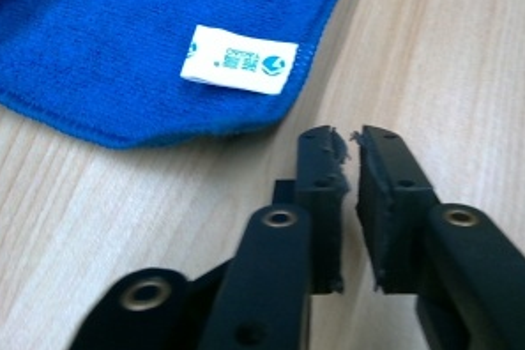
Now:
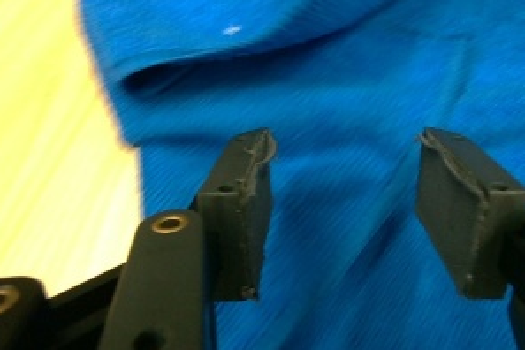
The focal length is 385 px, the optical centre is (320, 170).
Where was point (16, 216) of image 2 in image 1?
out of view
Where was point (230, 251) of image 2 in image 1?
on the gripper
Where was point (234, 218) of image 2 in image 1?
on the gripper
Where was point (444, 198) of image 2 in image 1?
on the gripper
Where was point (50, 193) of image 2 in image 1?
out of view
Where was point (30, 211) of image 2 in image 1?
out of view
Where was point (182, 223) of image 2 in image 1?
on the gripper
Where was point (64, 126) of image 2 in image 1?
out of view
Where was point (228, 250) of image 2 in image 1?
on the gripper
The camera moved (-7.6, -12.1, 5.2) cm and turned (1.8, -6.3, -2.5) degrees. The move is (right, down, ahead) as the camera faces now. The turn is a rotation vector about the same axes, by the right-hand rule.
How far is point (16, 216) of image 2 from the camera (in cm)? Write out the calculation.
Match in image 1: out of view, so can't triangulate
Estimated depth ≈ 13.5 cm
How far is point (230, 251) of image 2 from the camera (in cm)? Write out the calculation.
Match in image 1: it moves with the camera, so can't triangulate
Estimated depth ≈ 7.1 cm
